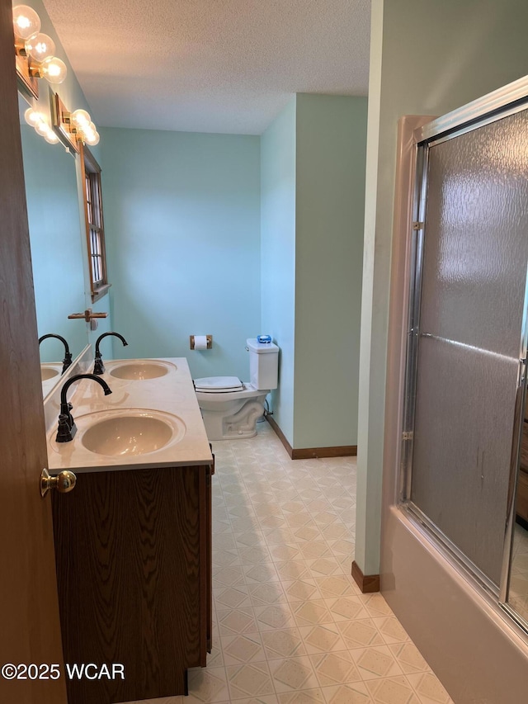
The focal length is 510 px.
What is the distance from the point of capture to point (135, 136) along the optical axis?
13.9 ft

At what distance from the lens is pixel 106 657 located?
1639 mm

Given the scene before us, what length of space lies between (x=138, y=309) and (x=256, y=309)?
107 centimetres

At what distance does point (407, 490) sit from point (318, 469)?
1517mm

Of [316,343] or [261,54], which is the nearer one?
[261,54]

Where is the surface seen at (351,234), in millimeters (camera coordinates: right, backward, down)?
(610, -3533, -813)

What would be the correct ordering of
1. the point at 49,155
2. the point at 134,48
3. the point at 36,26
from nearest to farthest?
the point at 36,26
the point at 49,155
the point at 134,48

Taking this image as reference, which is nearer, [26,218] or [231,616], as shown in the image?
[26,218]

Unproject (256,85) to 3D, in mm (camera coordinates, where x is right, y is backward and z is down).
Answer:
(-49, -3154, -1651)

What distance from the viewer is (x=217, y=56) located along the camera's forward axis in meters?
2.71

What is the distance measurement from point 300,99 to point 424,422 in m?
2.39

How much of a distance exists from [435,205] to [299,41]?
4.24 feet

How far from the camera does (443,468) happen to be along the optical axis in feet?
6.01

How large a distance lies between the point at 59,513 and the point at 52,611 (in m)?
0.40

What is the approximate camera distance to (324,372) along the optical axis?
12.1 feet

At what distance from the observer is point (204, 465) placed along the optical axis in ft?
5.16

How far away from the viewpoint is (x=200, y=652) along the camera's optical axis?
5.52ft

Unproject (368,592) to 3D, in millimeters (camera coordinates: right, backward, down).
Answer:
(456, -2223, 1048)

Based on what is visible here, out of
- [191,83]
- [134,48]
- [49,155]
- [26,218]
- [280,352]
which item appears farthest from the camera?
[280,352]

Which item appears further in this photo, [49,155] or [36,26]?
[49,155]

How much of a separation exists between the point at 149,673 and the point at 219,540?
38.4 inches

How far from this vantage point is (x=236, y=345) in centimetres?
472

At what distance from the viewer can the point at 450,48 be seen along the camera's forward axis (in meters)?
1.89
